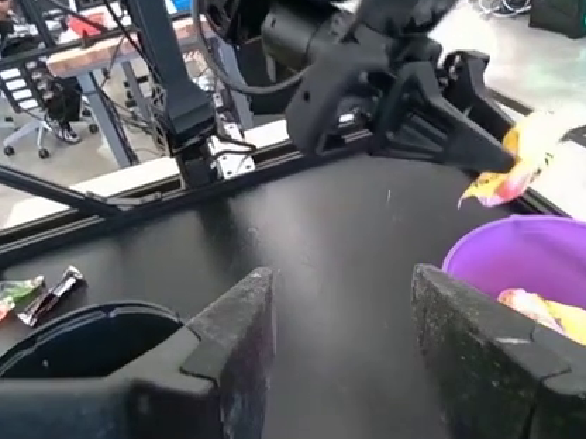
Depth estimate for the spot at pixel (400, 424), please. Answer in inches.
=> Looks like 14.6 inches.
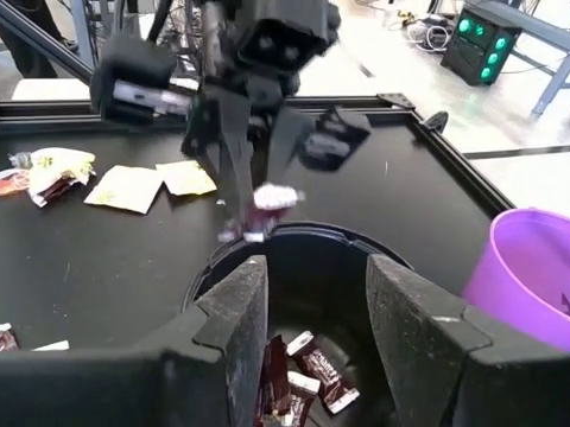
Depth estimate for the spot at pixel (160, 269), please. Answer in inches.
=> Looks like 16.7 inches.
